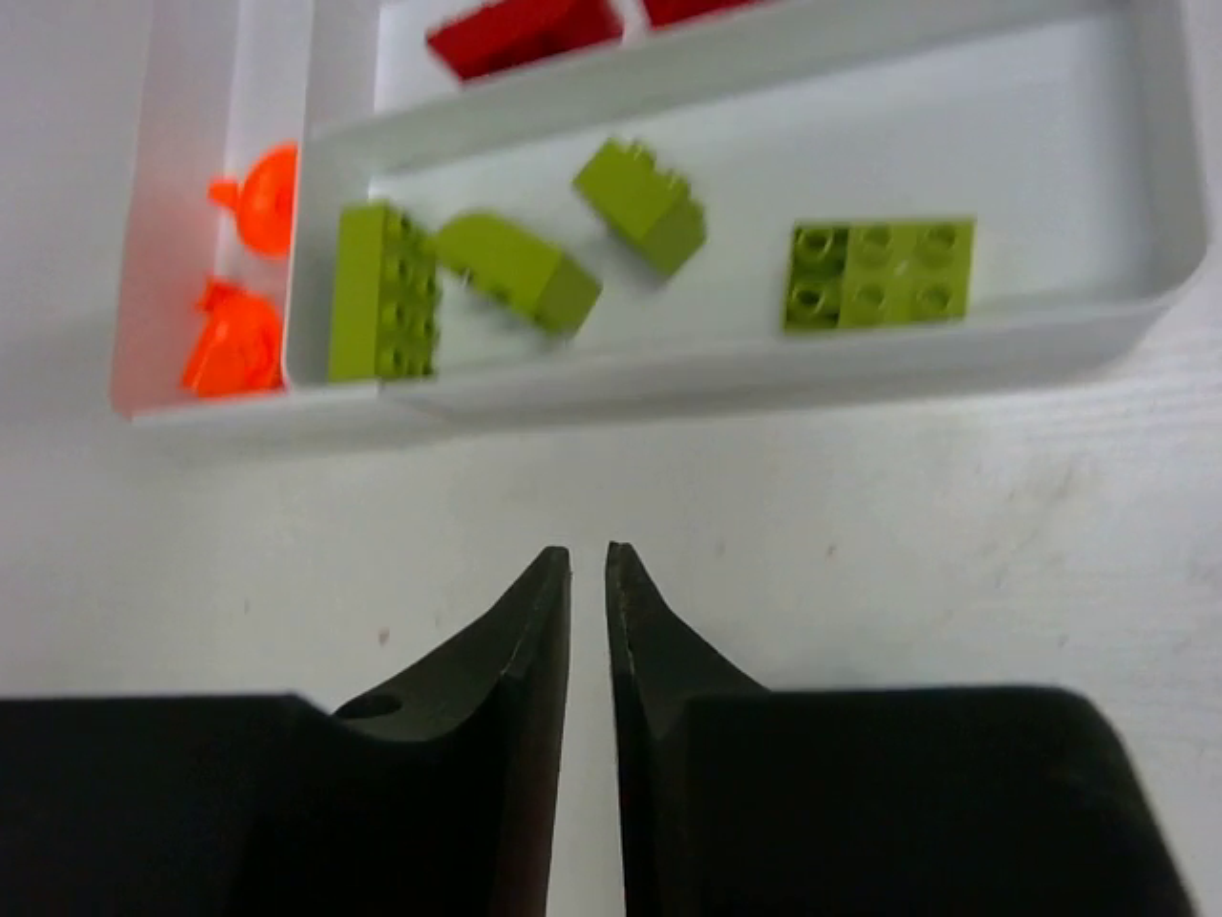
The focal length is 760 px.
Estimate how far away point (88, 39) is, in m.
0.401
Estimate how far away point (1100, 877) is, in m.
0.029
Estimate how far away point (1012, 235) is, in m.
0.208
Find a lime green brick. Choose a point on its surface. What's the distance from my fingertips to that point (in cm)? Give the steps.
Where the fingertips would meet: at (588, 561), depth ≈ 14.9 cm
Lime green brick: at (646, 205), depth ≈ 21.6 cm
Forward = object depth − fingertip depth = 21.6 − 14.9 = 6.7 cm
Right of the fingertips ≈ 1.4 cm
Down from the fingertips ≈ -9.3 cm
Straight-line distance = √(forward² + right² + down²) = √(6.7² + 1.4² + (-9.3)²) = 11.5 cm
